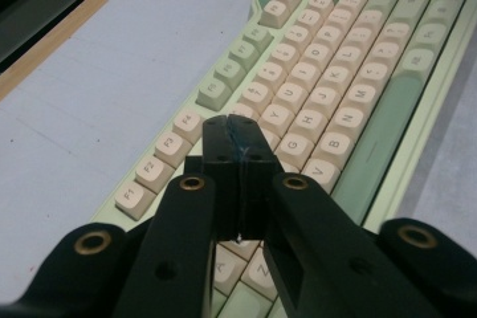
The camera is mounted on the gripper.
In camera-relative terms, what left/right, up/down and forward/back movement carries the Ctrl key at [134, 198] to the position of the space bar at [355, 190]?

Right by 4.5 in; up by 0.3 in; back by 0.8 in

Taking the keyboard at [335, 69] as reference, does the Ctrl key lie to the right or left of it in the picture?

Left

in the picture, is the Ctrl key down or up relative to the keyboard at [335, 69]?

Down

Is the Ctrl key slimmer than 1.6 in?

Yes

